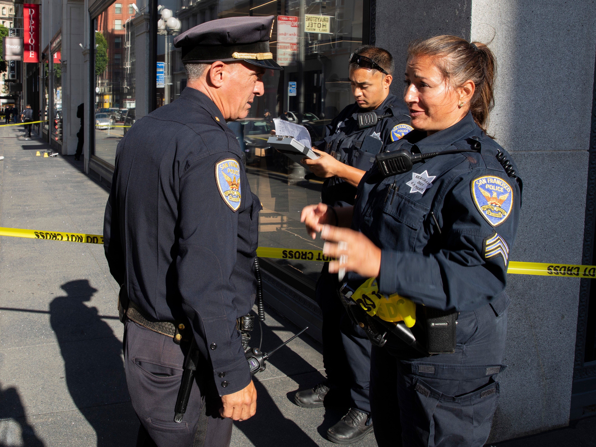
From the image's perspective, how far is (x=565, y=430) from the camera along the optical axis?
3.30 meters

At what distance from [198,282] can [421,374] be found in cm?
81

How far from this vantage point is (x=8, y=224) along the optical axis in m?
7.89

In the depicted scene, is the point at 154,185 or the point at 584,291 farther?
the point at 584,291

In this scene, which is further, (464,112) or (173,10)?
(173,10)

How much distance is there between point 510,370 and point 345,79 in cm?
251

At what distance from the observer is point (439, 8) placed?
301 centimetres

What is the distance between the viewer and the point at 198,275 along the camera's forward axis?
1667mm

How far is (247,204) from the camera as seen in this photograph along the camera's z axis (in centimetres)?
186

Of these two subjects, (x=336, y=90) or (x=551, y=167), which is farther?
(x=336, y=90)

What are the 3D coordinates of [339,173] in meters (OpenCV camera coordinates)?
(0.22, -0.27, 2.86)

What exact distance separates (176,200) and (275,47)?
13.2 feet

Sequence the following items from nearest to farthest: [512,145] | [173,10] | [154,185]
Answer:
[154,185] → [512,145] → [173,10]

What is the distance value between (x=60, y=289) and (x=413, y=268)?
16.0ft

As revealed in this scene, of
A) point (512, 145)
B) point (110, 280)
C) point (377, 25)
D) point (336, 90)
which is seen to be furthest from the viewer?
point (110, 280)

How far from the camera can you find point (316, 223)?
2.18 metres

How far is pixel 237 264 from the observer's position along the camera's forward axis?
192 cm

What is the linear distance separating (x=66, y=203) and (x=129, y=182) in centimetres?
909

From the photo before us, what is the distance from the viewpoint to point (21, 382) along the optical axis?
3684 millimetres

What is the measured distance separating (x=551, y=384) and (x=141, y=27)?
28.3 feet

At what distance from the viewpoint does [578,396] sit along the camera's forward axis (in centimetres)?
344

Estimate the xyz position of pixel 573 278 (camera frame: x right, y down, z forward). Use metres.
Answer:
(1.61, 0.32, 3.18)

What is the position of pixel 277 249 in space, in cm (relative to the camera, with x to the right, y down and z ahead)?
(-14, 17, 360)
